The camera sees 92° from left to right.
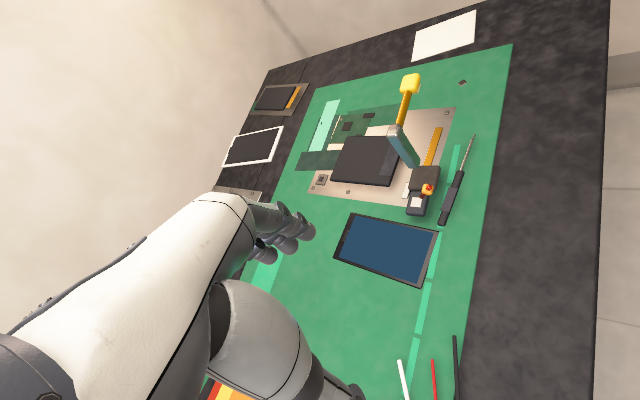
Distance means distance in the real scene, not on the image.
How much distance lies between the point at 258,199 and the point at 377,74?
783 mm

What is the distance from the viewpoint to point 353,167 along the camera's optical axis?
46.98 inches

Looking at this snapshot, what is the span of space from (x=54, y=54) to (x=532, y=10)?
7.097 feet

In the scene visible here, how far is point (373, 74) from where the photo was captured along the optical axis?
141.1cm

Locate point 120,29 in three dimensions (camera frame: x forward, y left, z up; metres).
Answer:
(1.820, 1.164, 0.995)

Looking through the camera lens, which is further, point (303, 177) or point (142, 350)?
point (303, 177)

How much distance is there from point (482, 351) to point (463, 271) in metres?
0.191

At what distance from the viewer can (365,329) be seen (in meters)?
0.909

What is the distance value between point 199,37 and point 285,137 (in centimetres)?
122.1

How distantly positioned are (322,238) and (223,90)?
5.628ft

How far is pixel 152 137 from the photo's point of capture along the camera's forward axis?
1986 millimetres

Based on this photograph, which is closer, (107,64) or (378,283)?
(378,283)

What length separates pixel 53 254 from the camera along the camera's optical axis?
1.640 metres

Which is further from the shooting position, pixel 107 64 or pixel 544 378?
pixel 107 64

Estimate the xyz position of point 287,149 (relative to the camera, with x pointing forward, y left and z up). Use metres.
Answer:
(1.533, 0.160, 0.248)

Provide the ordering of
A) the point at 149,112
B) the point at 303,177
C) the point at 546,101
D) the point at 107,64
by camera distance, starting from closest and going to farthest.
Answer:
the point at 546,101 < the point at 303,177 < the point at 107,64 < the point at 149,112

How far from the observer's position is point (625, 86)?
1.453 metres

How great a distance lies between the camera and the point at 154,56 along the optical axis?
1970 millimetres

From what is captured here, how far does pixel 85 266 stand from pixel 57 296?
83.69 inches

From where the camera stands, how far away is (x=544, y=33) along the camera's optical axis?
101.0 centimetres

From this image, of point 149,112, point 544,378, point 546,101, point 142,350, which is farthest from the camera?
point 149,112

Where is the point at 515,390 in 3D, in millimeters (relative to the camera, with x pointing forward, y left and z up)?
(672, -422, -411)

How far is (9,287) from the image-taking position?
1518 mm
